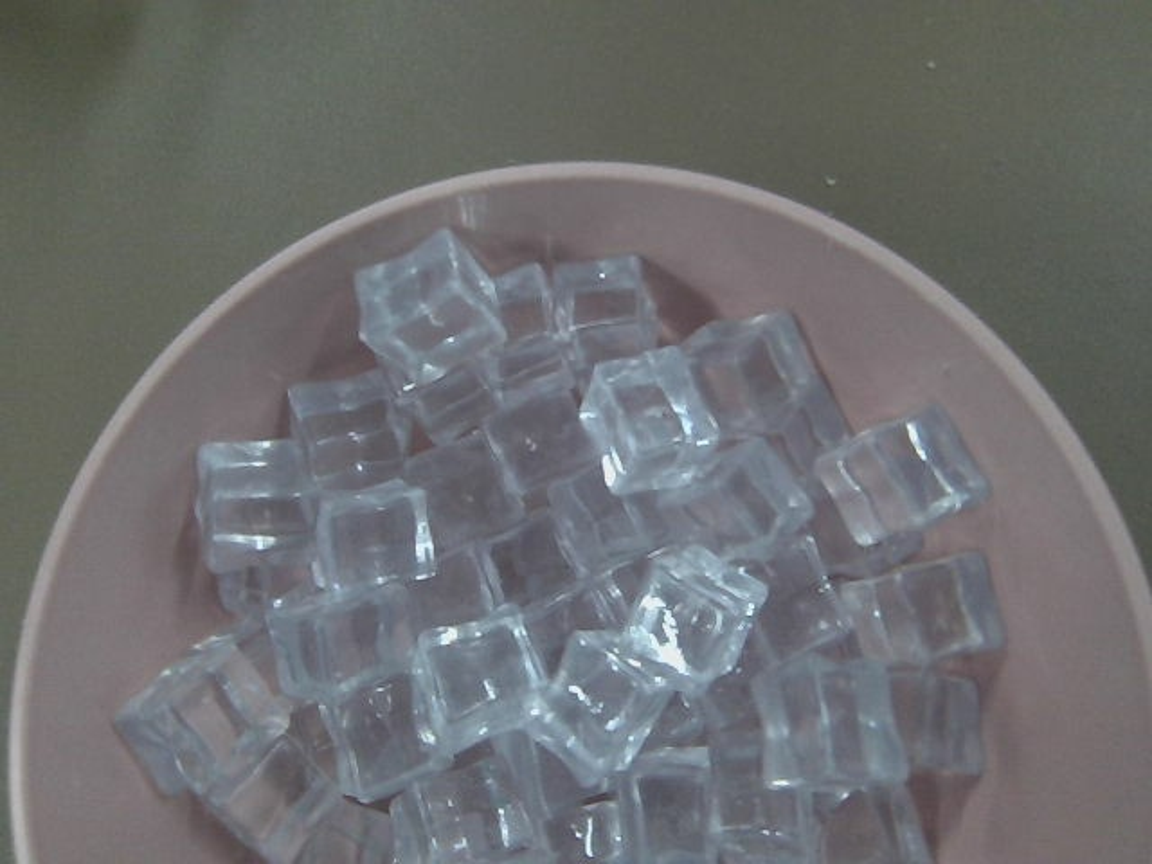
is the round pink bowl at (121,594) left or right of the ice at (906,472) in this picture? Left.
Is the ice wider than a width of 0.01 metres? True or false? True.
